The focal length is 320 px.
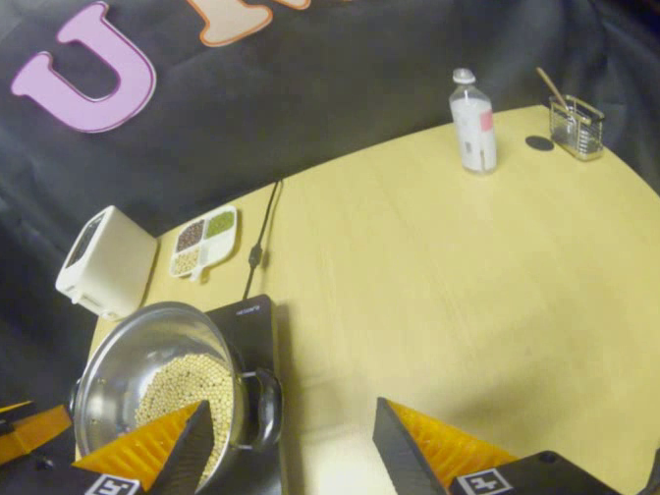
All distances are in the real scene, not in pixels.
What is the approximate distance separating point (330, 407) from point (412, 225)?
32.4 cm

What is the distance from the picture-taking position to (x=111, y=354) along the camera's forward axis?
326 millimetres

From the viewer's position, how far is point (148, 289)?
632 mm

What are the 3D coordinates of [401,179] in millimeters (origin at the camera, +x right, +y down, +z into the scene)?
(135, -147, 570)

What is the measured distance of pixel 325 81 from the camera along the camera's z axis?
22.32 inches

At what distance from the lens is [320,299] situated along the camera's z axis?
17.84 inches

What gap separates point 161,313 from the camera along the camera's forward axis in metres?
0.328

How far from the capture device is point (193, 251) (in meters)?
0.606

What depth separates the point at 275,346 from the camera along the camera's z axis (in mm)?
351

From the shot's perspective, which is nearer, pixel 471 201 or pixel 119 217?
pixel 471 201

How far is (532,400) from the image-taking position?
0.242 meters

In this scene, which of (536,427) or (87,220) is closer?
(536,427)

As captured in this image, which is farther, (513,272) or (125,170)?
(125,170)

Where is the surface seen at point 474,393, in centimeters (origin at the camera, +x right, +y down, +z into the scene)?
(16.1, 16.8, 27.6)

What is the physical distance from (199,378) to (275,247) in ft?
1.015

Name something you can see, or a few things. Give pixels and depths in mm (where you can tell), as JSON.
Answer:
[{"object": "small bottle", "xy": [473, 124], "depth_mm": 400}, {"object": "glass holder", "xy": [575, 127]}]

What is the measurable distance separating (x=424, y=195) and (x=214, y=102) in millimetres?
471

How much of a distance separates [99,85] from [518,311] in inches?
33.91
